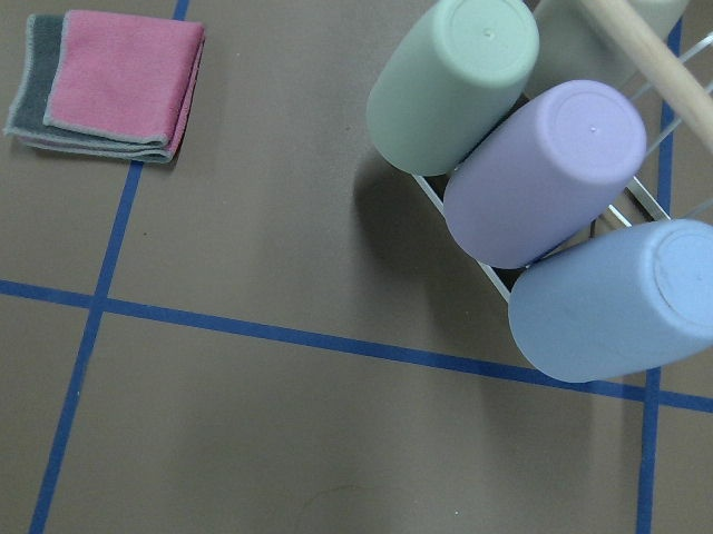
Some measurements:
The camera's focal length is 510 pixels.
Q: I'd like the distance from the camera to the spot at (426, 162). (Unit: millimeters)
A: Roughly 311 millimeters.
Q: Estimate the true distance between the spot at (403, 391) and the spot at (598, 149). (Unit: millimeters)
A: Looks like 208 millimeters.
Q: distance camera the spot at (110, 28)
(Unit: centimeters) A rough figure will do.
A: I'd say 40 centimeters.
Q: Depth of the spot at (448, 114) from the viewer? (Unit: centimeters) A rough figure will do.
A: 26 centimeters, roughly.
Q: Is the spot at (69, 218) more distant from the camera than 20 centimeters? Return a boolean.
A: True
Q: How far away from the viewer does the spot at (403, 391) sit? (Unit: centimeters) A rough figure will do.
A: 36 centimeters from the camera.
